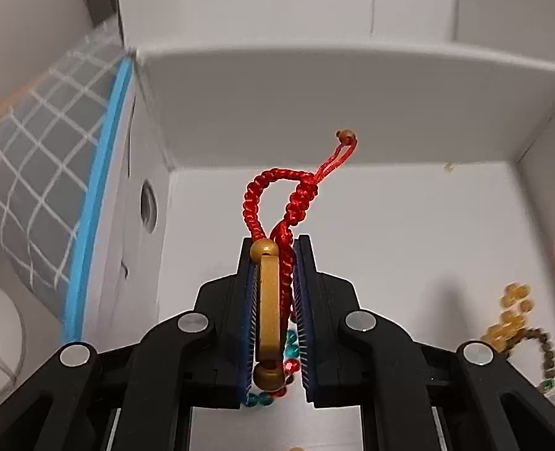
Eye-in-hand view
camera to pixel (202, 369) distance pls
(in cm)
7.0 cm.
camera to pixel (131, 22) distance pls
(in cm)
19.1 cm.
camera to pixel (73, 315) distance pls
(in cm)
13.1 cm.
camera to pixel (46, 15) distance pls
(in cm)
60.0 cm.
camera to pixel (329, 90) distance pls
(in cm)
23.0 cm.
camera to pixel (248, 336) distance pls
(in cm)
8.0 cm.
